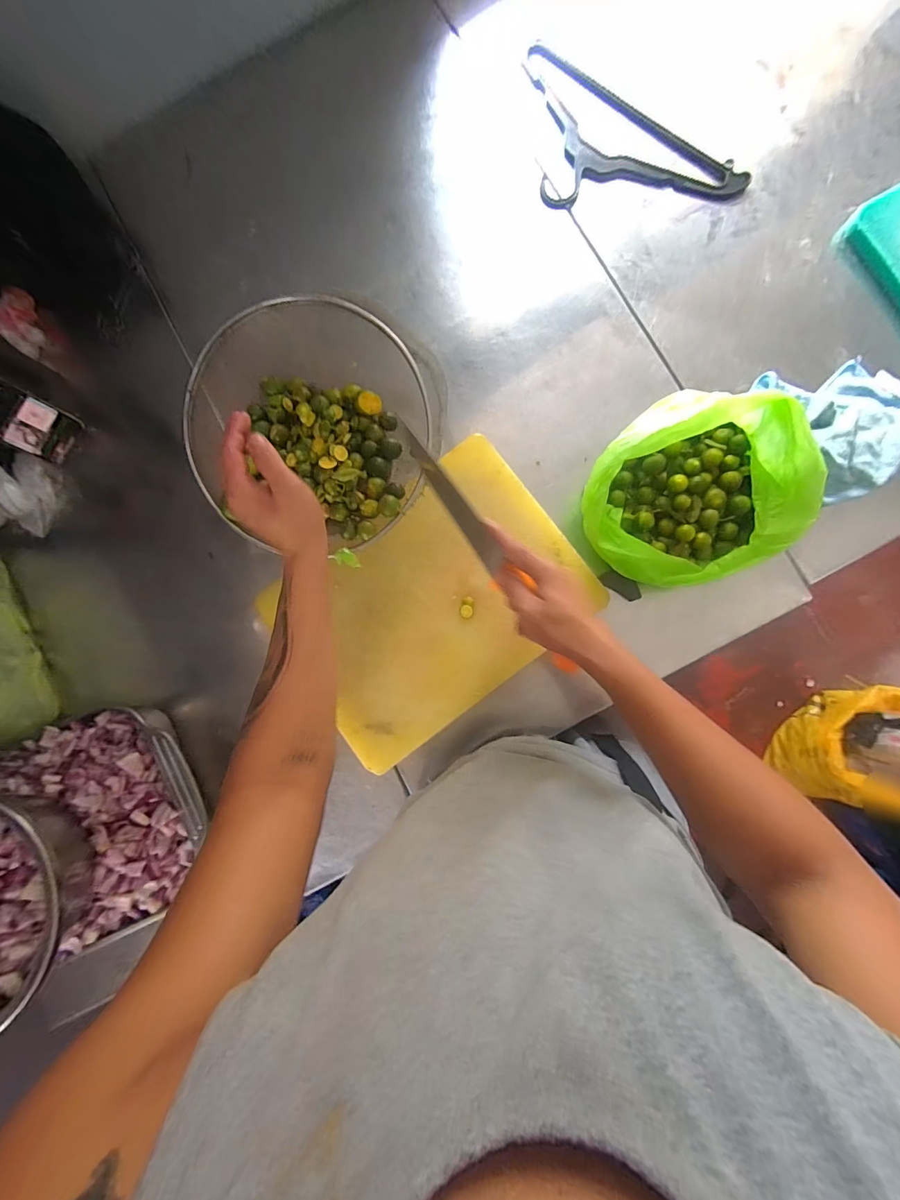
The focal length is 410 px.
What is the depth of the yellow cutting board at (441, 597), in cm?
56.8
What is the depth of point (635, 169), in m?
0.609
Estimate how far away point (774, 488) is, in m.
0.455
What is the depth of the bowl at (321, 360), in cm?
53.9
